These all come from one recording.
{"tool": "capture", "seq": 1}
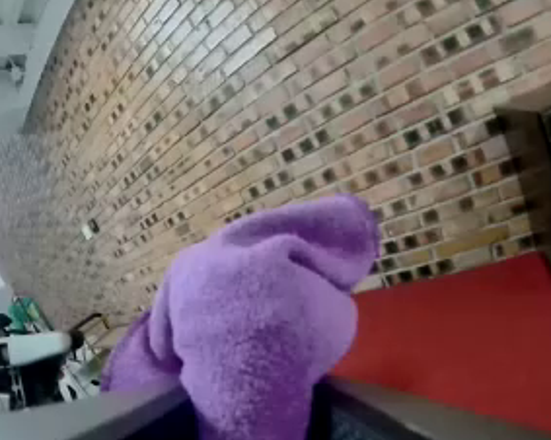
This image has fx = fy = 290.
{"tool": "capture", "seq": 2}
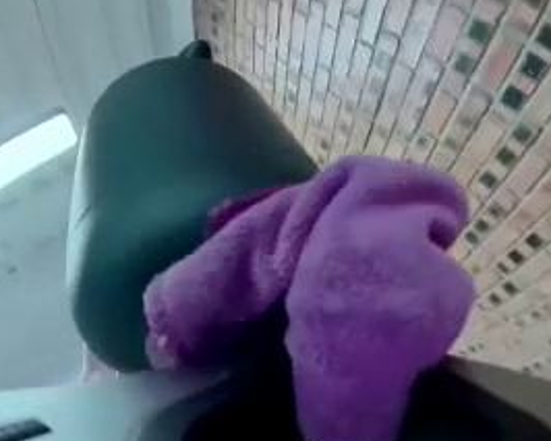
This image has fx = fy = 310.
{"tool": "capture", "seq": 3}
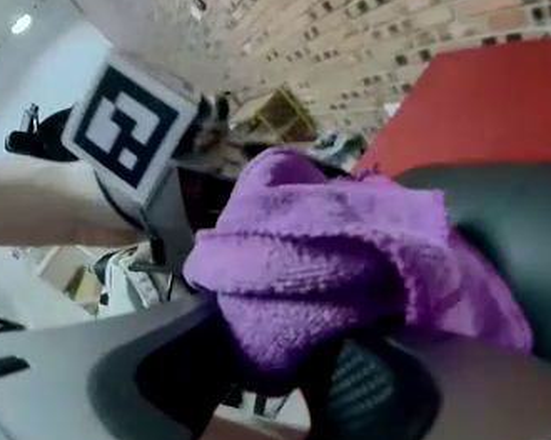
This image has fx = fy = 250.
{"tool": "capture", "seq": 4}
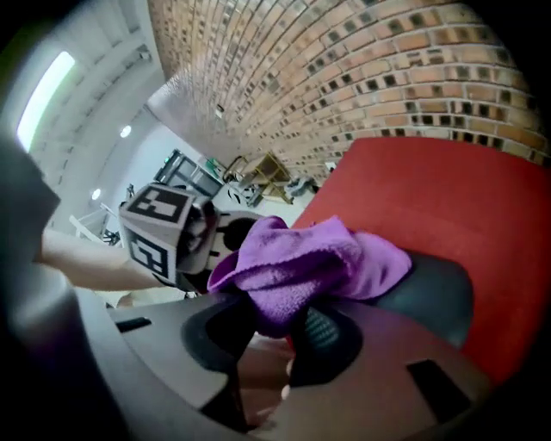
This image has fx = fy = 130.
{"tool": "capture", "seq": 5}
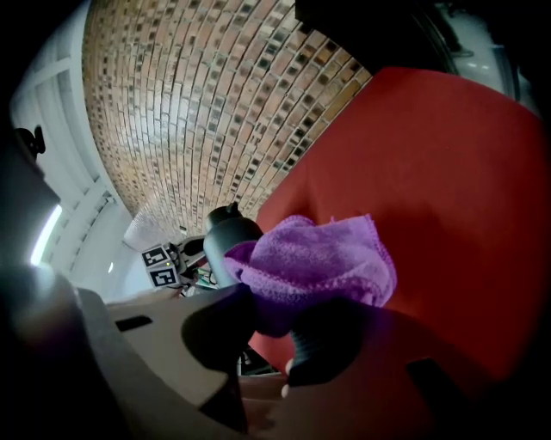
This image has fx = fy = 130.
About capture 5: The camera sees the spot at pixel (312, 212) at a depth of 28.2cm.
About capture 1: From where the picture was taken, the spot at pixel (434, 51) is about 69.0cm away.
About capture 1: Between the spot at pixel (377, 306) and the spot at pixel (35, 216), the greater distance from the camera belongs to the spot at pixel (35, 216).
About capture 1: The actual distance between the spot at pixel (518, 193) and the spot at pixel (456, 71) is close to 38.8cm.
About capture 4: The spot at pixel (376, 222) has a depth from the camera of 21.7cm.
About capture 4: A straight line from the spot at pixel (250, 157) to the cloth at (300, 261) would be 224.2cm long.
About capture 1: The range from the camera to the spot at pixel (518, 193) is 72.1cm.
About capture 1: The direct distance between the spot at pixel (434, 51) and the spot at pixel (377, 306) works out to 69.6cm.
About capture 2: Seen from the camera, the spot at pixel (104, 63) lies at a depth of 164.3cm.
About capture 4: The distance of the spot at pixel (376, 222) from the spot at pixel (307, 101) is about 77.6cm.
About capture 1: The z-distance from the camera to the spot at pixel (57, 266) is 252.4cm.
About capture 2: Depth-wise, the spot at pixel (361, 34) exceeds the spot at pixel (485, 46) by 22.0cm.
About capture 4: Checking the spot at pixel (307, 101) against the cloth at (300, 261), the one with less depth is the cloth at (300, 261).
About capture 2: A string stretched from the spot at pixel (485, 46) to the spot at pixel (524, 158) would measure 25.4cm.
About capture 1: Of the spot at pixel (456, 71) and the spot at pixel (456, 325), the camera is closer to the spot at pixel (456, 325).
